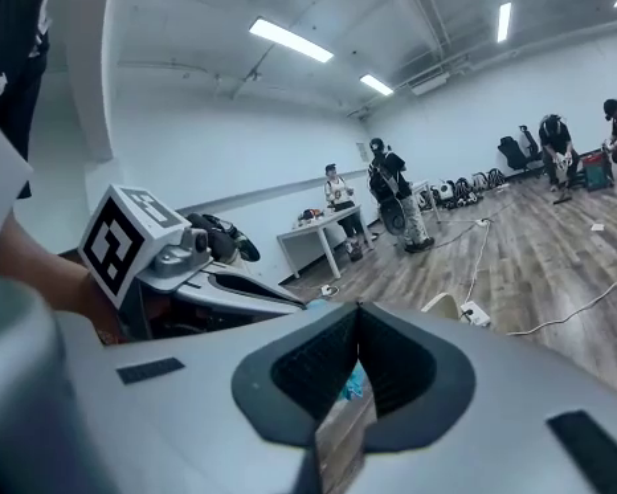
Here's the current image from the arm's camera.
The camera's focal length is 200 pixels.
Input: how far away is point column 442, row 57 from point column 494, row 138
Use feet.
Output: 7.0 ft
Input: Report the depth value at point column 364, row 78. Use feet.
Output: 8.3 ft
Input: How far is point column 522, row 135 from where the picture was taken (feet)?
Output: 7.2 ft
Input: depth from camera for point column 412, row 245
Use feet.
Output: 7.6 ft
